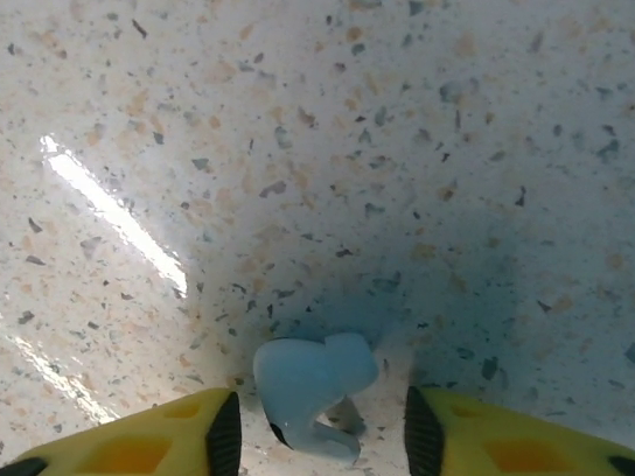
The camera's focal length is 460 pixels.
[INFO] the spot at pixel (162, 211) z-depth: 0.086 metres
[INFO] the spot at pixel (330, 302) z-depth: 0.088 metres
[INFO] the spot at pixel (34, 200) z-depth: 0.088 metres
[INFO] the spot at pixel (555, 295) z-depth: 0.084 metres
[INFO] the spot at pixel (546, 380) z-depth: 0.089 metres
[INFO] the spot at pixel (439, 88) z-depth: 0.074 metres
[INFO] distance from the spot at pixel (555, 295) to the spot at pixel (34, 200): 0.100 metres
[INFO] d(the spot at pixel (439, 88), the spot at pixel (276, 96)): 0.027 metres
